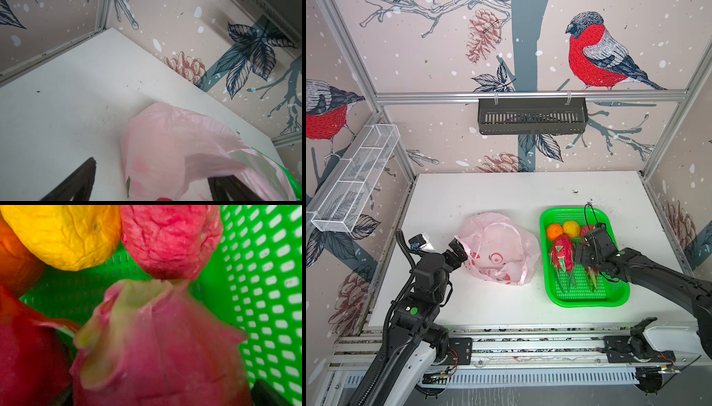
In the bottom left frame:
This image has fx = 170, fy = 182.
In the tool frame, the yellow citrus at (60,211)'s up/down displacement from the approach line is 8.1 cm up.
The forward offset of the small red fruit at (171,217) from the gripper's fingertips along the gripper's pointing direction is 3.1 cm.
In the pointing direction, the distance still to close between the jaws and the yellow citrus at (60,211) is 3.6 cm.
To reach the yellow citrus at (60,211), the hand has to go left.
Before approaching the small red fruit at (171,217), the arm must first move 0.2 cm to the right and 7.9 cm up.
